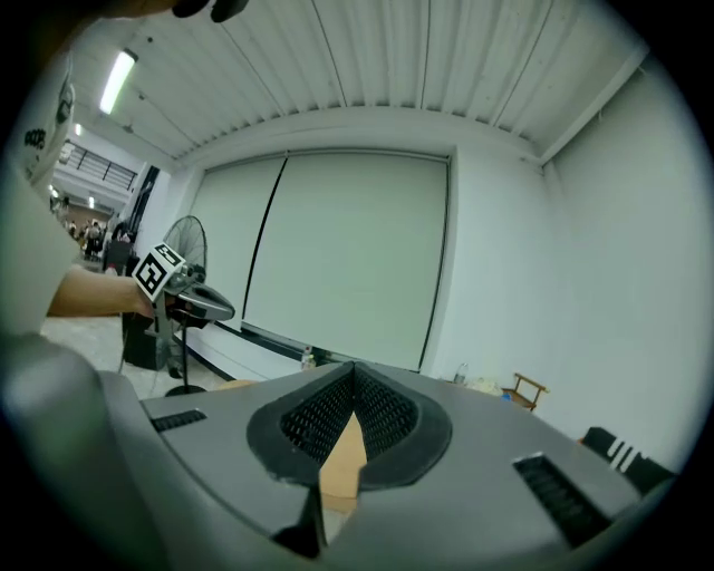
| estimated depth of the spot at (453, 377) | 99.2 centimeters |
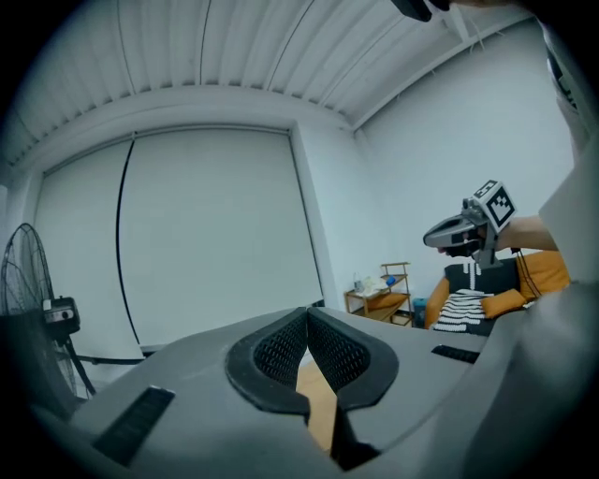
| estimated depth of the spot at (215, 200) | 105.8 centimeters |
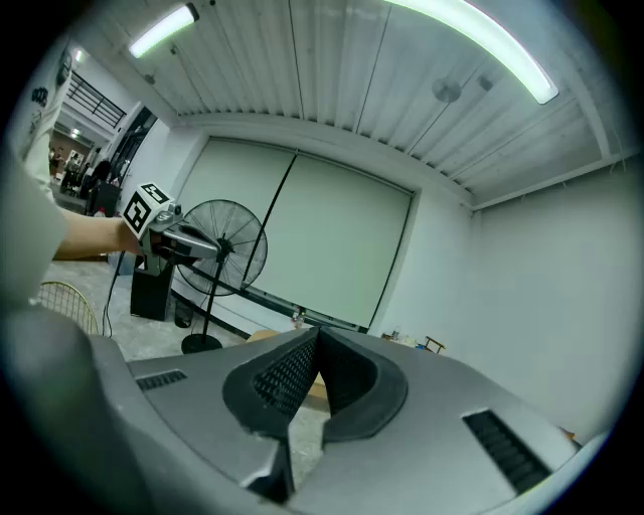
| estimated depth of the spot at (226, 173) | 190.4 centimeters |
